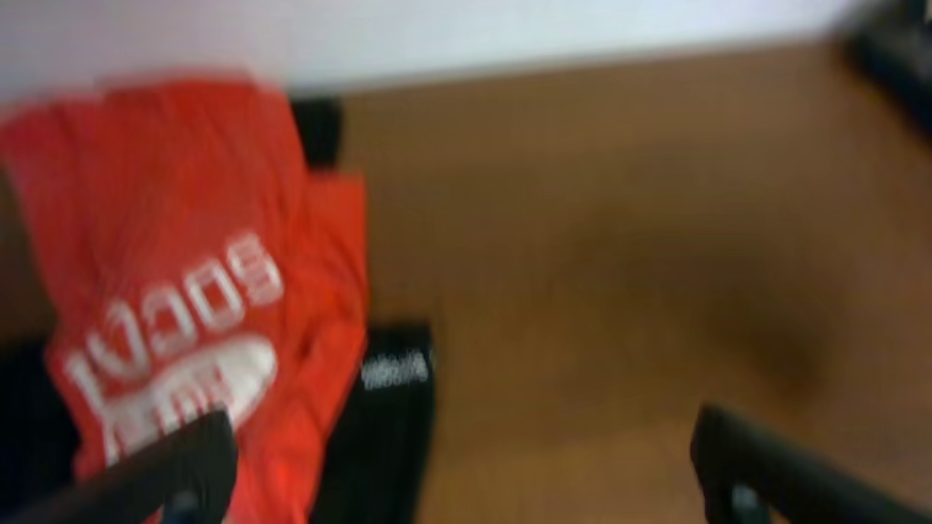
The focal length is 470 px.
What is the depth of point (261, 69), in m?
0.507
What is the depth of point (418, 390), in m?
0.340
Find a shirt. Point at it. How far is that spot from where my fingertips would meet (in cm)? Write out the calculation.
Where the fingertips would meet: pixel (462, 430), depth ~ 9.5 cm
Shirt: pixel (160, 277), depth ~ 36.3 cm
Ahead = object depth - fingertip depth = 36.3 - 9.5 = 26.8 cm
Right of the fingertips ~ -23.6 cm
Down from the fingertips ~ -2.3 cm
Distance = sqrt(ahead**2 + right**2 + down**2) = sqrt(26.8**2 + (-23.6)**2 + (-2.3)**2) = 35.8 cm
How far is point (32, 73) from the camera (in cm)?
46.7
